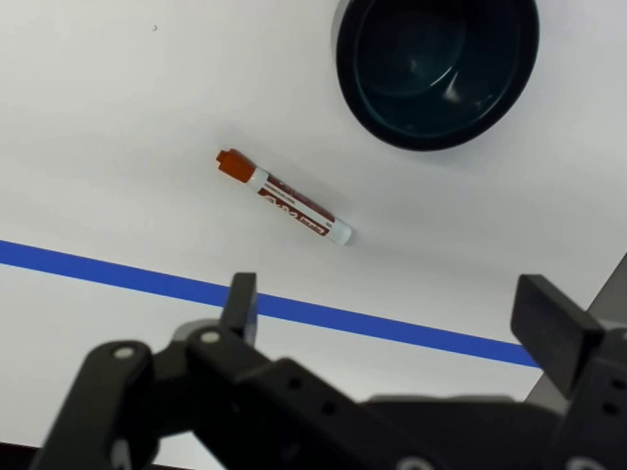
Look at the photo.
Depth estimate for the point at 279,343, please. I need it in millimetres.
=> 452 mm.
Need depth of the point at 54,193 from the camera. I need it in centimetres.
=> 36.5 cm.
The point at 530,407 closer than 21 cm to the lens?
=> Yes.
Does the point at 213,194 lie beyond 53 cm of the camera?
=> No.
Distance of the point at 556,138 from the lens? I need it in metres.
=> 0.364 m.
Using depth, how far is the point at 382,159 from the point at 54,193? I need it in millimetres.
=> 255 mm.
